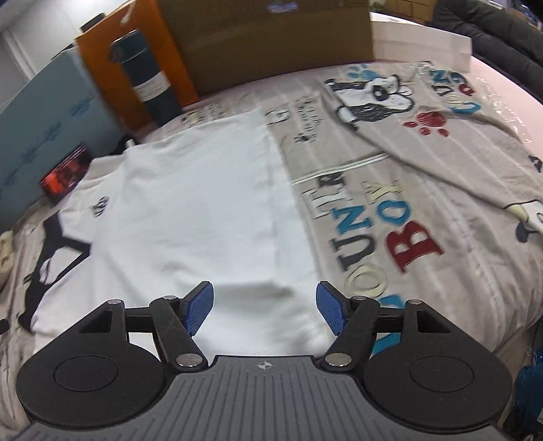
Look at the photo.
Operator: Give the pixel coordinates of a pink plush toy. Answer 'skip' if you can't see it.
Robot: skip
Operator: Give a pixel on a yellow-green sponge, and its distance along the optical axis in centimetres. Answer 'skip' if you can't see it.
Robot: skip
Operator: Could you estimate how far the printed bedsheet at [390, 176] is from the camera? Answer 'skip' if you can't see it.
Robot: 25.3 cm
